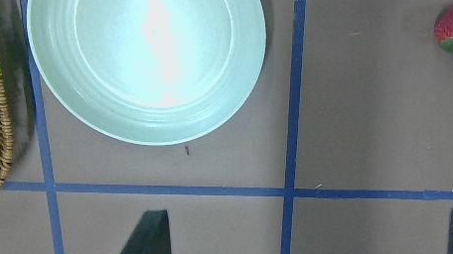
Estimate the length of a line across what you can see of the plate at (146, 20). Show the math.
Real size ≈ 19.4 cm
Edges: (28, 26), (264, 26)
Size in the image = 264 - 28 = 236 px
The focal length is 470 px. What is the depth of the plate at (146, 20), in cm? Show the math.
Distance from the camera = focal length * real size / size in the image = 470 * 19.4 / 236 = 38.6 cm
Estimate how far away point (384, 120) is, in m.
0.444
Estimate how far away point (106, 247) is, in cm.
48.8
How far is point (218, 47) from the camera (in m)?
0.407
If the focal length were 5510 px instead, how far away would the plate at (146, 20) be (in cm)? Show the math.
Distance from the camera = focal length * real size / size in the image = 5510 * 19.4 / 236 = 452.9 cm
